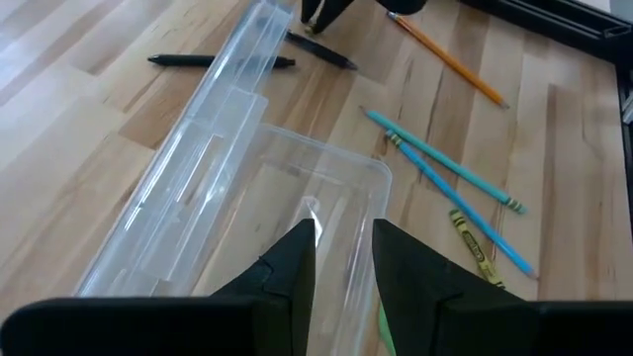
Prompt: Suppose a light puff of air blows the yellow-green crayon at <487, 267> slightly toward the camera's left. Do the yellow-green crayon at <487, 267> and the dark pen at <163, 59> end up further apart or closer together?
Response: Closer together

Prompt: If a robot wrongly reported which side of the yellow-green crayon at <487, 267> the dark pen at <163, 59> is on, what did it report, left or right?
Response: Right

